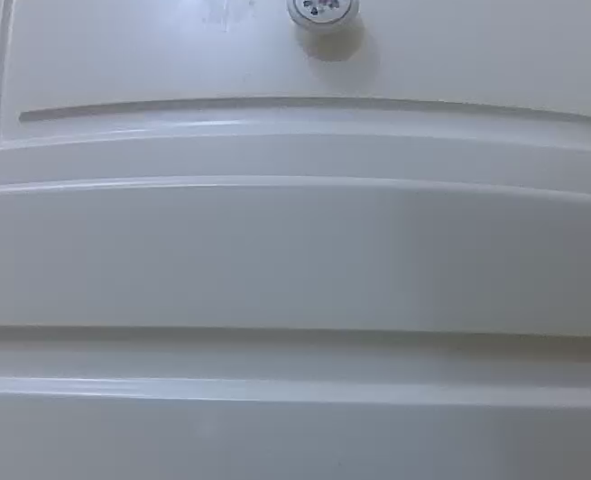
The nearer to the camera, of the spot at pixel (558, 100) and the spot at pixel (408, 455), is the spot at pixel (408, 455).
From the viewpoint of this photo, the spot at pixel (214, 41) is 305 millimetres away.
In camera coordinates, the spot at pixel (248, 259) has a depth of 157 millimetres.
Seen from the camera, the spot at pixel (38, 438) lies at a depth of 168 millimetres.
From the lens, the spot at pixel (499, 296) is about 152 millimetres away.
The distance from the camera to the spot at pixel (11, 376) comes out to 171 millimetres.
